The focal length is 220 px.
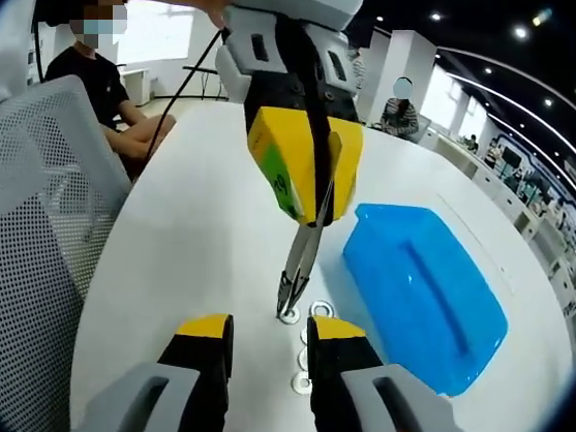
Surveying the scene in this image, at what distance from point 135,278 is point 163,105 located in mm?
4012

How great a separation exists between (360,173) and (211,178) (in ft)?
0.842

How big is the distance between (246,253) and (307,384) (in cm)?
11.3

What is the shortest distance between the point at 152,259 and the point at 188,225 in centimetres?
4.9

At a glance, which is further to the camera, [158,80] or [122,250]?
[158,80]

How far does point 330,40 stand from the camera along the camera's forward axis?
104 millimetres

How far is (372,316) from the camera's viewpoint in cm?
15.3

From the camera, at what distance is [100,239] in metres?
0.162

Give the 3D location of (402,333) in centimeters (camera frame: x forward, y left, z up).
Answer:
(11.9, -8.0, -7.9)

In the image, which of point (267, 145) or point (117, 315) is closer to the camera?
point (267, 145)

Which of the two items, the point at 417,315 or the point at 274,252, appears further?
the point at 274,252

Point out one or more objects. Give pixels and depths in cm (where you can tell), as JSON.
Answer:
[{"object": "mesh chair", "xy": [22, 225]}, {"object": "tweezers", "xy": [305, 255], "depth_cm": 10.0}]

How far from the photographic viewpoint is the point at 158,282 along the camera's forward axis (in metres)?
0.133

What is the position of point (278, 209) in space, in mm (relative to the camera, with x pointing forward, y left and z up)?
(234, 10, 7)

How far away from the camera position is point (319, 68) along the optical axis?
97 millimetres

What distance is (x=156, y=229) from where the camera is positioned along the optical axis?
17.0cm

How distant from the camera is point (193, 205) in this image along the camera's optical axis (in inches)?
8.14

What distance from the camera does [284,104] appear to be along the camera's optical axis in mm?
81
